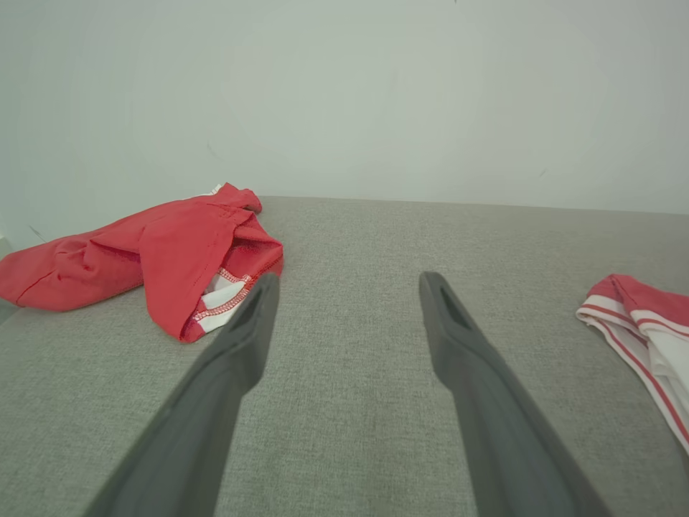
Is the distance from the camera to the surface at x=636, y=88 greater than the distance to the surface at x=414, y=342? yes
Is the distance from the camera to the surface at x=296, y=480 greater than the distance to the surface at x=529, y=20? no
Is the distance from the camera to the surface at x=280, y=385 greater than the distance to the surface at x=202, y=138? no
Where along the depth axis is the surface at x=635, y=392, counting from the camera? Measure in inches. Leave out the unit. 8.0
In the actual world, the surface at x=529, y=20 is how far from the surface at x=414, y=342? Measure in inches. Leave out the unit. 20.5
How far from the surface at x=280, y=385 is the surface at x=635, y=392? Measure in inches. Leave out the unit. 8.6
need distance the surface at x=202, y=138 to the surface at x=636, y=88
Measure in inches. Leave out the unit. 27.7
